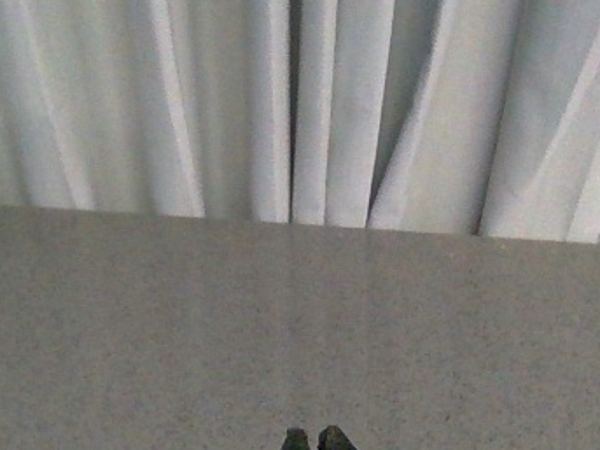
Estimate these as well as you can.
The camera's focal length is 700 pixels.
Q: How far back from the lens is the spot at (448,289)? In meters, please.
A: It's 0.593 meters away.
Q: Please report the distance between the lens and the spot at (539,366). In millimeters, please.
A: I'd say 499 millimeters.
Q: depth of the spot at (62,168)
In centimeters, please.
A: The spot at (62,168) sits about 70.3 centimeters away.
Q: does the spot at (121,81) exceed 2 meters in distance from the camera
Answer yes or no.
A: No.
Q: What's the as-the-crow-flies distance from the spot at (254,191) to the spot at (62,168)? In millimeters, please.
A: About 198 millimeters apart.
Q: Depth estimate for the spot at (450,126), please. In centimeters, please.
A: 63.3 centimeters.
